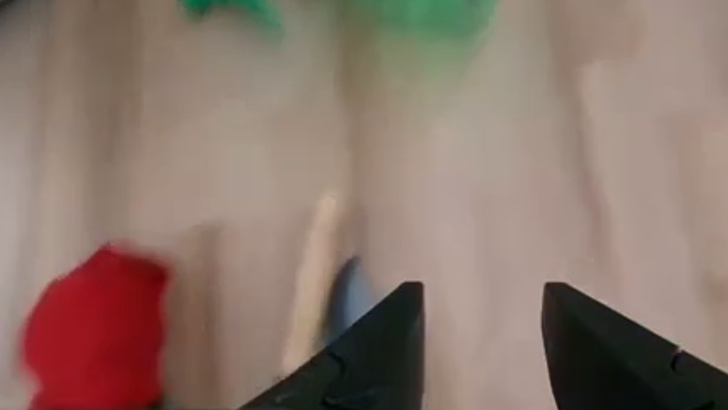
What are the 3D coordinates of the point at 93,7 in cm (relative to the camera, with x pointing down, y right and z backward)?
(-11.2, -15.2, -33.2)

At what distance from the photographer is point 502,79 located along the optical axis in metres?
0.31

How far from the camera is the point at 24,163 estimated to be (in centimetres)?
30.9

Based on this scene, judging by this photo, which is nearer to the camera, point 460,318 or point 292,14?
point 460,318

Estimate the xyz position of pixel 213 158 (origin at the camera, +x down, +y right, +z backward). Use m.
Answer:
(-0.025, -0.079, -0.306)

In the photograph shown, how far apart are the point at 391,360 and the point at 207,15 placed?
30.1 cm

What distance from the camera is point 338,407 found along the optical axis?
61 mm

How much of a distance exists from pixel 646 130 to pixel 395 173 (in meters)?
0.15

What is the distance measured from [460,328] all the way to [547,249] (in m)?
0.07

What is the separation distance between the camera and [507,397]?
268 millimetres

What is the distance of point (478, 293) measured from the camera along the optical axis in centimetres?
28.2

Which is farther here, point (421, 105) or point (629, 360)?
point (421, 105)

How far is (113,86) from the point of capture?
1.046ft

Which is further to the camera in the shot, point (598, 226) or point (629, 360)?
point (598, 226)

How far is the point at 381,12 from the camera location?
327mm

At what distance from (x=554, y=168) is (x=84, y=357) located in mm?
243

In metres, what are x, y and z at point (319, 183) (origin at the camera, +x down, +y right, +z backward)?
(-0.011, -0.023, -0.301)

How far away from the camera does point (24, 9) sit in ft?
1.09

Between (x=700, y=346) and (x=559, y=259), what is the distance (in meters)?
0.09

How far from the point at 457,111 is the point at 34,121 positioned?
0.749ft

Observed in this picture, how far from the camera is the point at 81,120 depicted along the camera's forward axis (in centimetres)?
31.4

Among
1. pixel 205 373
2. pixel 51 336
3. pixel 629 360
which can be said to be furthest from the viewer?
pixel 205 373

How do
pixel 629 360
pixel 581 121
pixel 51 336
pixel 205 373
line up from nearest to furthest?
pixel 629 360
pixel 51 336
pixel 205 373
pixel 581 121
